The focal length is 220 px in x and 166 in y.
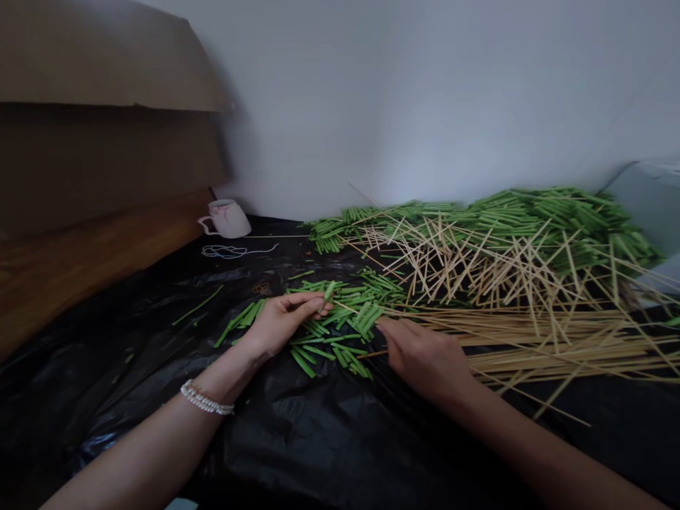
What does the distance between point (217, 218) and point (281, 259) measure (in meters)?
0.228

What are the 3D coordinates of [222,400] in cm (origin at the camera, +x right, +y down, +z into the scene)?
(-12.3, 20.2, 22.1)

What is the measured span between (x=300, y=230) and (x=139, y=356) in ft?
1.530

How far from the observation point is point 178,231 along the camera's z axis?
52.8 centimetres

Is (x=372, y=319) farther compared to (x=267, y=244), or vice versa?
(x=267, y=244)

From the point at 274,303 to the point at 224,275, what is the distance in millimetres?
233

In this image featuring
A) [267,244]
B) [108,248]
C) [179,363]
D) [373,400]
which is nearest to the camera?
[373,400]

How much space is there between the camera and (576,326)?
332 mm

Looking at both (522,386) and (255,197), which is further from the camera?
(255,197)

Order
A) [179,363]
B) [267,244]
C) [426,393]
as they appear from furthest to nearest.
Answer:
[267,244]
[179,363]
[426,393]

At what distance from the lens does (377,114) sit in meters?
0.435

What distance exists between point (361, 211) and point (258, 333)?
1.419 feet

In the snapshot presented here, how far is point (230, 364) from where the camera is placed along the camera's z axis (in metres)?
0.227

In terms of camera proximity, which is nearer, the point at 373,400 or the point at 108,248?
the point at 373,400

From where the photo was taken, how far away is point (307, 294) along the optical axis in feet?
1.004

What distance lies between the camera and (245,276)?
17.90 inches

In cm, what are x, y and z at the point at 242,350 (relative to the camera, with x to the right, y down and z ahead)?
(-10.9, 14.0, 23.7)

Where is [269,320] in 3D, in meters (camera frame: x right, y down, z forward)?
(-0.087, 0.106, 0.265)

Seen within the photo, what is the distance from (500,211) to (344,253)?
0.996ft

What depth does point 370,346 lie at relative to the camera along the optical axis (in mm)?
306

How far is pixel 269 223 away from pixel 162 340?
1.485 feet

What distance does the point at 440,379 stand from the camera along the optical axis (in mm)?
210

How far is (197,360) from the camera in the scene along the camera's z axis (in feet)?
0.953
